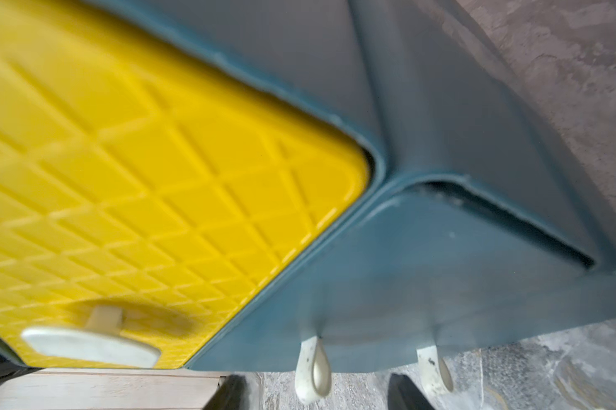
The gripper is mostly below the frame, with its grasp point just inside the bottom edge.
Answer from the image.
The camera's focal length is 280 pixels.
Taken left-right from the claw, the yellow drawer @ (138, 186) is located 2.9 centimetres to the left.
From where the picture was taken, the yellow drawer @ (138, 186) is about 4.4 centimetres away.
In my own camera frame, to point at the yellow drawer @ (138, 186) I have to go up.
